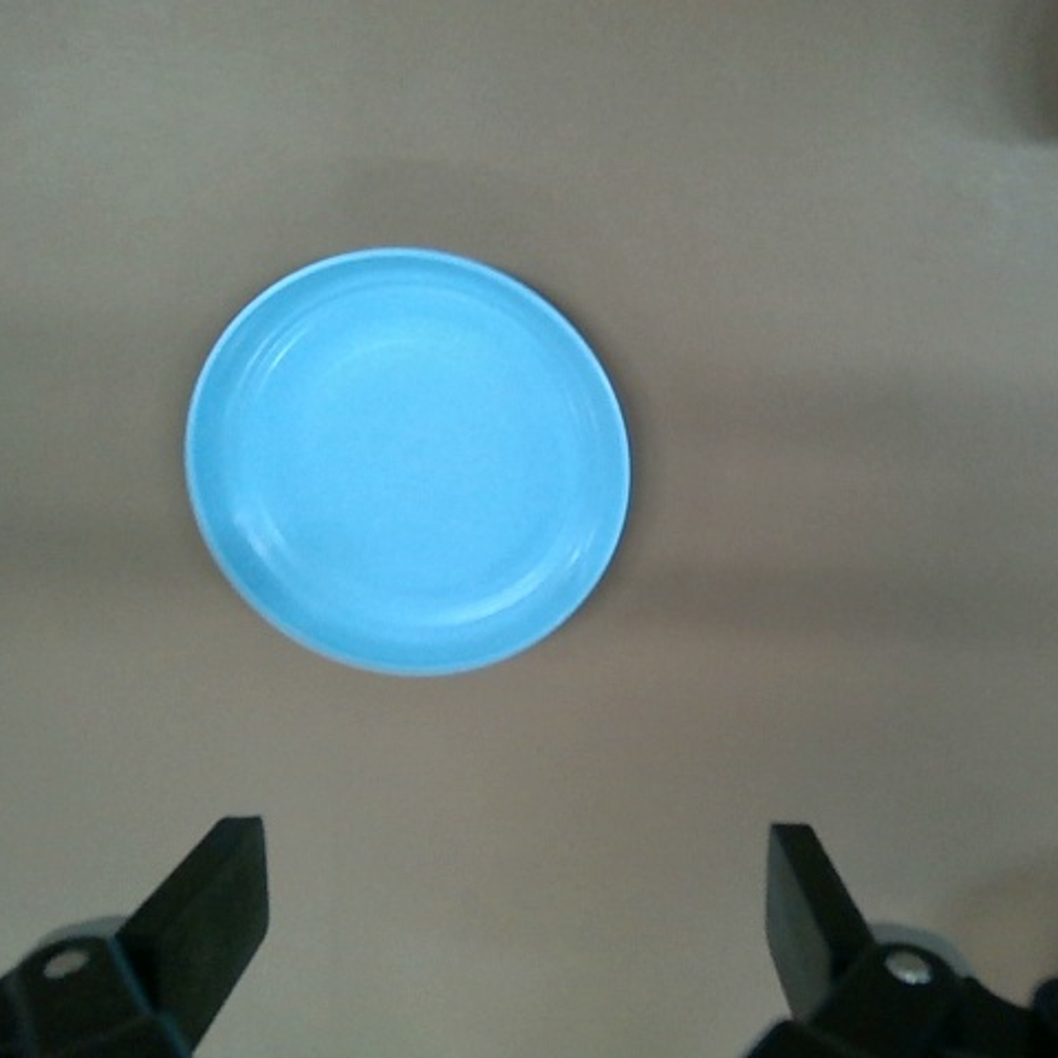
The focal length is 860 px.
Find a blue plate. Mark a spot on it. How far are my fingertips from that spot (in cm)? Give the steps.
Where the fingertips would meet: pixel (524, 843), depth ≈ 16.4 cm
Blue plate: pixel (406, 450), depth ≈ 39.9 cm
Ahead = object depth − fingertip depth = 39.9 − 16.4 = 23.5 cm
Right of the fingertips ≈ -7.1 cm
Down from the fingertips ≈ -9.8 cm
Total distance = √(ahead² + right² + down²) = √(23.5² + (-7.1)² + (-9.8)²) = 26.4 cm
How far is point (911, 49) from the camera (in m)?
0.355
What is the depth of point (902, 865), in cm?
49.7
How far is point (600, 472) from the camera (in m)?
0.398
